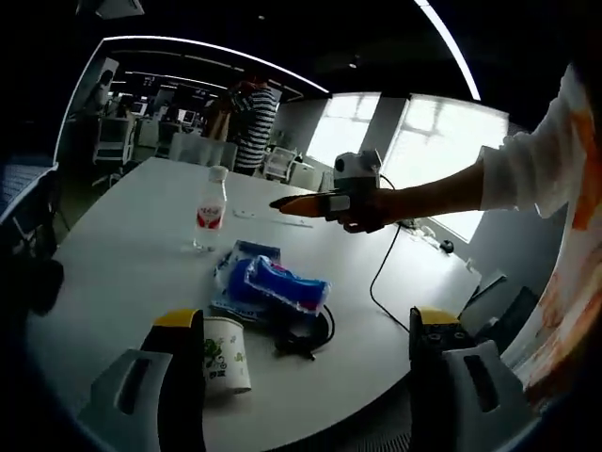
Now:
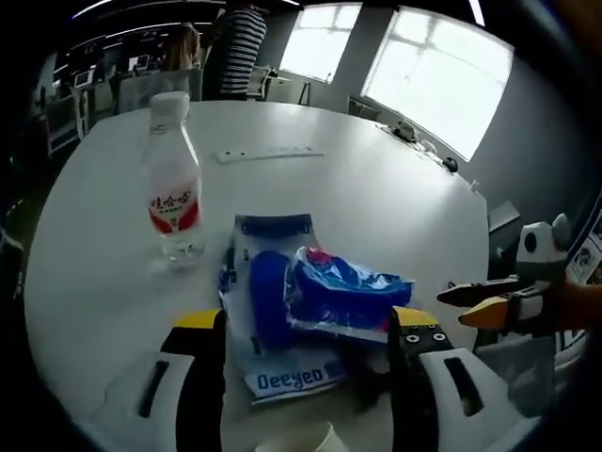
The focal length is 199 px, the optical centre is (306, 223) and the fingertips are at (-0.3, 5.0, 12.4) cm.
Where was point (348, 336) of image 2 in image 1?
[274, 297]
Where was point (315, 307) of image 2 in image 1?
[262, 281]
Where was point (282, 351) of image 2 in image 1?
[237, 300]
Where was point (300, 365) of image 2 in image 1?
[243, 307]
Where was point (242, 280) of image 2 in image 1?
[230, 267]
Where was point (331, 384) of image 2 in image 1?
[256, 321]
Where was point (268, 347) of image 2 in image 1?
[230, 295]
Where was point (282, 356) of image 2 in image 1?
[236, 301]
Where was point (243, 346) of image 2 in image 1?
[219, 290]
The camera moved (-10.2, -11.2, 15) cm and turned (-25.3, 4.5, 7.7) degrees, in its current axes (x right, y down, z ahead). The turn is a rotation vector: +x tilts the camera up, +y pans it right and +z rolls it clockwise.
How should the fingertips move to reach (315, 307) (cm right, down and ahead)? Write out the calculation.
Same point in image 1: (262, 281)
Lens distortion: small
With the camera's turn undone = (262, 281) rotated by (25.3, -4.5, -7.7) degrees = (249, 198)
Shift in y = 198 - 307 = -109 px
Pixels from centre = 198 - 223 = -25 px
Depth = (focal length * move down - pixels from centre * move ahead) / shift = (199 * (-11.2) - (-25) * 15) / (-109) = (-2228.8 - (-375)) / (-109) = -1853.8 / (-109) = 17.0 cm
Right of the camera: about 0.8 cm
Down from the camera: about 7.7 cm
Offset = (right, down, depth) - fingertips = (0.8, 7.7, 17.0) - (-0.3, 5.0, 12.4) = (1.1, 2.7, 4.6) cm
Between the fingers? no
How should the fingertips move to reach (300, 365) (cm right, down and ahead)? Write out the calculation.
Same point in image 1: (243, 307)
Lens distortion: too large to triangulate
Depth: about 14.3 cm
Right of the camera: about -0.6 cm
Down from the camera: about 12.6 cm
Offset = (right, down, depth) - fingertips = (-0.6, 12.6, 14.3) - (-0.3, 5.0, 12.4) = (-0.3, 7.6, 1.9) cm
Between the fingers? no
